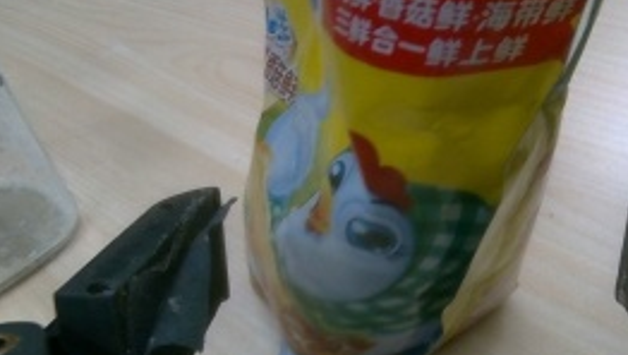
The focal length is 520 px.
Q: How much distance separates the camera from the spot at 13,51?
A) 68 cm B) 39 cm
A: B)
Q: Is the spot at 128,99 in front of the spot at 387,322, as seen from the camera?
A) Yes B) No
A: B)
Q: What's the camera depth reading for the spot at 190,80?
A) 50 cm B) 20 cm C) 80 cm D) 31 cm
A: D)
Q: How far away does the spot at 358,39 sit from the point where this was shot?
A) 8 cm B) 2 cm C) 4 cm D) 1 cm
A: A)
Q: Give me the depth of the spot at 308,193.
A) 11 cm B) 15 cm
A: A)
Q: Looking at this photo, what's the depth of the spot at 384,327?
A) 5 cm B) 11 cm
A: B)
